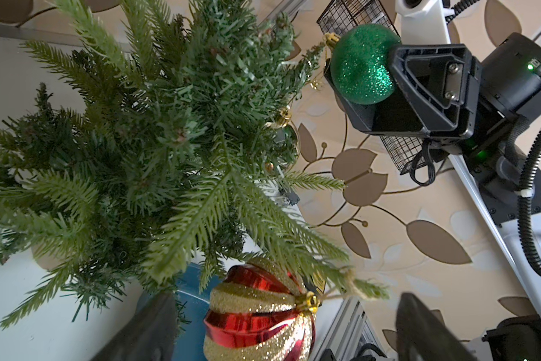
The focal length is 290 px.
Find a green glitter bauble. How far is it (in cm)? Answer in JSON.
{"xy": [360, 66], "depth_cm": 22.6}
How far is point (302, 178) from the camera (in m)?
0.289
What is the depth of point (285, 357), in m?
0.163
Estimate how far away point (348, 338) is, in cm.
70.5
